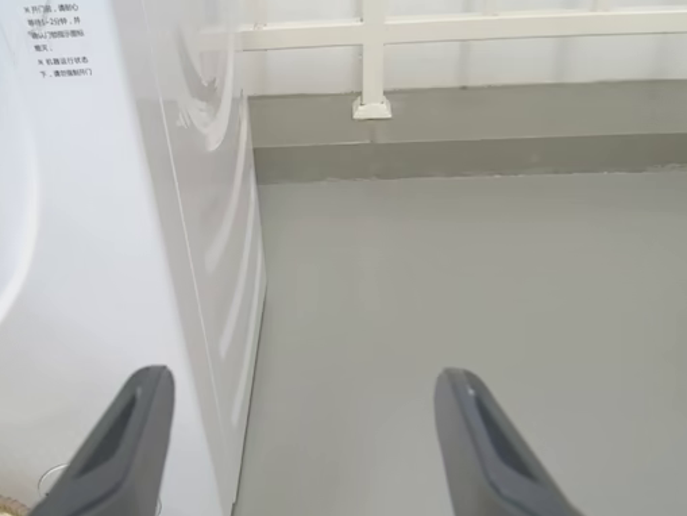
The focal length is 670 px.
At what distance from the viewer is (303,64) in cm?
118.6

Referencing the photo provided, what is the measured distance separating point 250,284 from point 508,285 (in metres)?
0.349

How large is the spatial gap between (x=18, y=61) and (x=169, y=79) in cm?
9.8

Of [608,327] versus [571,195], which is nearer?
[608,327]

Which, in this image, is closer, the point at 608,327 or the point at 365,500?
the point at 365,500

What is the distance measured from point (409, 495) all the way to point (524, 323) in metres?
0.286

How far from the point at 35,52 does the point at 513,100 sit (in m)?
1.017

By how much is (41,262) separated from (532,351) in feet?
1.831

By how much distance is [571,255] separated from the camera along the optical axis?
921 millimetres

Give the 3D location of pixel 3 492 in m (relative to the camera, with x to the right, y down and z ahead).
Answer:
(-0.289, 0.199, 0.528)

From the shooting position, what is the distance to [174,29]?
42.3 cm

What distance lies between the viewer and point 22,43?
32.7cm

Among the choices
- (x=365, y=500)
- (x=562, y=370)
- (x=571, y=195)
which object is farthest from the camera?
(x=571, y=195)

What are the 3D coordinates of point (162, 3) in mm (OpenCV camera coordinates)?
(-112, -156, 399)

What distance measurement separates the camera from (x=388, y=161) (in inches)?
43.41

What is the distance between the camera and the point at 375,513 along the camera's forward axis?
60.0 centimetres

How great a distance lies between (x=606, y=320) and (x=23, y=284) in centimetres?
65.6

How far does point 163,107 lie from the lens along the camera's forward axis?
400 millimetres

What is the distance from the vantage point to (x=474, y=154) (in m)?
1.108

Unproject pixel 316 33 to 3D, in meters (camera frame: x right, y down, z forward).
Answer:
(-0.049, -0.364, 1.083)

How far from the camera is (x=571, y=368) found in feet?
2.457

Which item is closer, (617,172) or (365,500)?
(365,500)

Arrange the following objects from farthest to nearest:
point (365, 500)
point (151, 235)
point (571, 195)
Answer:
point (571, 195) > point (365, 500) > point (151, 235)
